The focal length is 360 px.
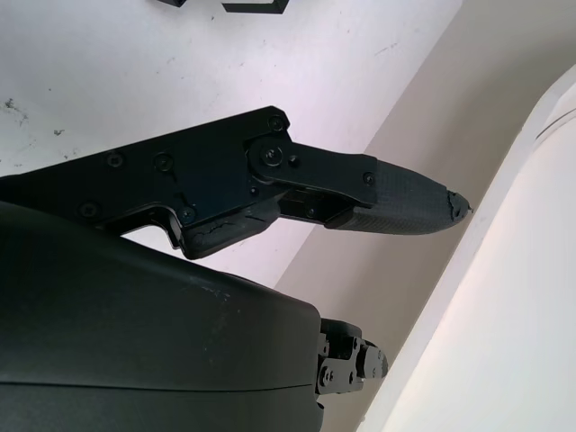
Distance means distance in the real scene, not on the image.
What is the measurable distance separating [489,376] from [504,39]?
0.896m

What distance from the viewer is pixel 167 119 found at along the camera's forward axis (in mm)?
291

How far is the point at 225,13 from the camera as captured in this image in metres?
0.290

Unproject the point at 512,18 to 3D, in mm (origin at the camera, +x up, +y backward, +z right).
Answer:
(527, -931, 577)

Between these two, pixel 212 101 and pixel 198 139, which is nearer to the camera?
pixel 198 139

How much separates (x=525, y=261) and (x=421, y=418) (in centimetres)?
49.1

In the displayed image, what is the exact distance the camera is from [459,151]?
1011mm

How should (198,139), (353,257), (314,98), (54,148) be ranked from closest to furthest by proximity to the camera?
1. (198,139)
2. (54,148)
3. (314,98)
4. (353,257)

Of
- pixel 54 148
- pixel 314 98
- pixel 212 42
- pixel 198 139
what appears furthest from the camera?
pixel 314 98

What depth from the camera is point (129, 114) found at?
259 millimetres

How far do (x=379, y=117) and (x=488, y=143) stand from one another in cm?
40.5

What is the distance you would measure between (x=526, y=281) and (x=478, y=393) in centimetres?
31.6

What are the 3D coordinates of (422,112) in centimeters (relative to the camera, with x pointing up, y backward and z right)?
(27.8, -94.3, 33.9)

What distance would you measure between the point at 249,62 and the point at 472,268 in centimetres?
81.7

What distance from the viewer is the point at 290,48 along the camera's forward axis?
15.25 inches

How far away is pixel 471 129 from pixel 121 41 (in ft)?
3.305

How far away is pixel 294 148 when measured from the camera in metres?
0.086

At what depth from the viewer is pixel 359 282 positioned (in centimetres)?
86.8

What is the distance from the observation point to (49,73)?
20.3 centimetres

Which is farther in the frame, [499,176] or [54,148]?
[499,176]

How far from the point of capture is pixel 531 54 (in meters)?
0.964

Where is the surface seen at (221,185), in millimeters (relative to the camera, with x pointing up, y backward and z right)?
(7, -79, -16)

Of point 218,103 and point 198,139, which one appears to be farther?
point 218,103
